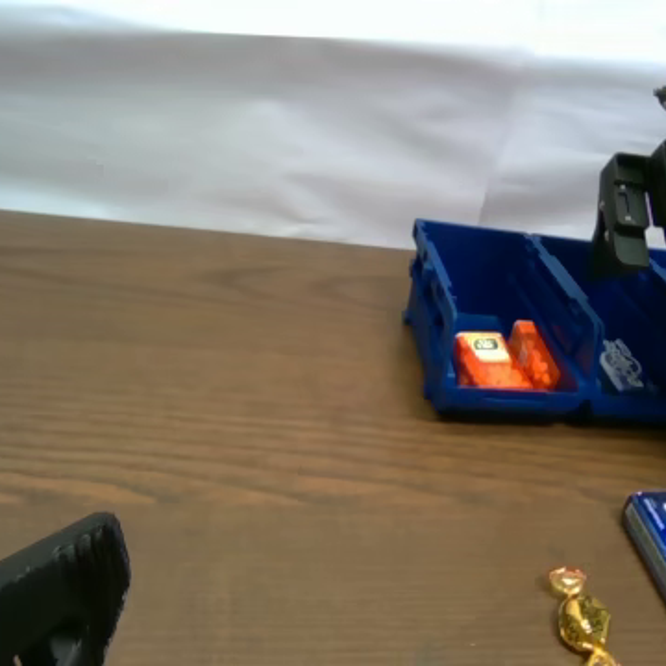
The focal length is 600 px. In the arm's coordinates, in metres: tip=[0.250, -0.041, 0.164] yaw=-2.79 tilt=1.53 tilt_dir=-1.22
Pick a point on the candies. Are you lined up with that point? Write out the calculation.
Candies: at (581, 611)
Going straight down, the gripper lands: below the picture
Error right in the picture ≈ 0.105 m
Error up in the picture ≈ 0.119 m
Picture right, in the arm's axes = (cos(yaw), sin(yaw)) = (cos(-2.79), sin(-2.79)) = (-0.939, -0.344)
Picture up, in the arm's axes = (-sin(yaw), cos(yaw)) = (0.344, -0.939)
Move = error right × picture right + error up × picture up = 0.105 × (-0.939, -0.344) + 0.119 × (0.344, -0.939) = (-0.058, -0.148) m
New position = tip + move = (0.250, -0.041) + (-0.058, -0.148) = (0.192, -0.189) m
Distance to move = √((-0.058)² + (-0.148)²) = 0.159 m
Lined up (within 0.02 m)? 0.159 ≥ 0.02, so no
